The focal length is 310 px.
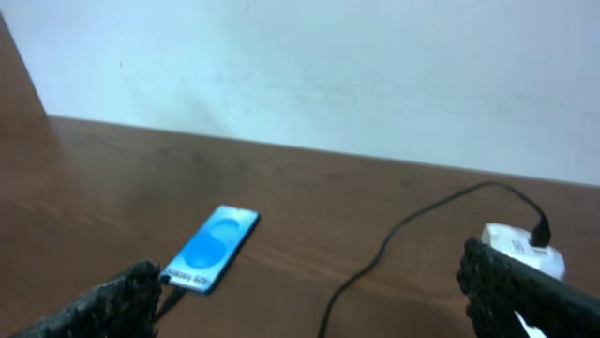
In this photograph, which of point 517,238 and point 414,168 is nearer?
point 517,238

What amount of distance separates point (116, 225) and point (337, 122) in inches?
17.71

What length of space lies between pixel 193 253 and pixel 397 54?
479 millimetres

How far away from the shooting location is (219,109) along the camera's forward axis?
28.51 inches

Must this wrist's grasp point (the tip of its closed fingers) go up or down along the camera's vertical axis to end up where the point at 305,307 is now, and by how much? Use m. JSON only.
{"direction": "down", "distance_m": 0.124}

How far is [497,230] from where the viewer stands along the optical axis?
0.401 m

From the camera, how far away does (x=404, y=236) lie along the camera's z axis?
443 mm

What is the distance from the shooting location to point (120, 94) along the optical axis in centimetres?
79.5

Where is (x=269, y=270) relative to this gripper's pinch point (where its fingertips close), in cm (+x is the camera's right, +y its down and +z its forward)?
(-3.5, 9.8, 29.6)

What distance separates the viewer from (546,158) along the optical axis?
0.562 m

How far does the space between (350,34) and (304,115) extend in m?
0.187

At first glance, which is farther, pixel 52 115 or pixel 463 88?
pixel 52 115

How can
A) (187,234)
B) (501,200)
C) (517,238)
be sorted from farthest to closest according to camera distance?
(501,200) → (187,234) → (517,238)

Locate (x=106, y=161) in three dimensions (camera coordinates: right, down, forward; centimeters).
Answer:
(-40.9, -1.2, 64.8)

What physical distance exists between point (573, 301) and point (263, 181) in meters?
0.528

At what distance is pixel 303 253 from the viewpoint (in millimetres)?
417

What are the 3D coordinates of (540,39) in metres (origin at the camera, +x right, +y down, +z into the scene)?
(0.391, -0.205, 0.484)

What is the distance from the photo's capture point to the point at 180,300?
1.157ft

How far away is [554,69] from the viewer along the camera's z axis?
1.631 feet

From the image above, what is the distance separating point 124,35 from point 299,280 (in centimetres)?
69.2

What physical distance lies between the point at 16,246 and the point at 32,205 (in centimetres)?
11.2

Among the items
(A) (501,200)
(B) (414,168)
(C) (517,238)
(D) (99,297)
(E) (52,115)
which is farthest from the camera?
(E) (52,115)

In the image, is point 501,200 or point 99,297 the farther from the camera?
point 501,200

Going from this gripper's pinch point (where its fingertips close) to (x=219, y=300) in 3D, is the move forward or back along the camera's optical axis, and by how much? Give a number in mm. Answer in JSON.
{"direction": "forward", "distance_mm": 259}

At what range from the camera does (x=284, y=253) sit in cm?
41.7

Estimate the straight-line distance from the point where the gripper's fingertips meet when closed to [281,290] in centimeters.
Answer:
29.2

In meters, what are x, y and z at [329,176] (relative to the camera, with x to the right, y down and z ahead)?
(0.063, 0.017, 0.591)
